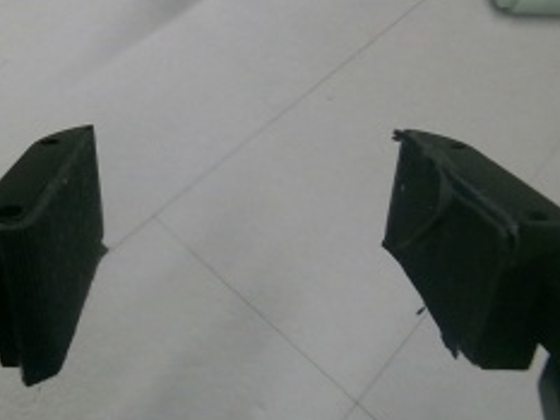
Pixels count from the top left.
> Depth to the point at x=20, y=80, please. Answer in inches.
8.3
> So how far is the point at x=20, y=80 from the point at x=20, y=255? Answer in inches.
6.5
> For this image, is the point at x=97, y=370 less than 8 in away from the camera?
Yes.
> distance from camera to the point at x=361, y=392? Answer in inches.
6.5
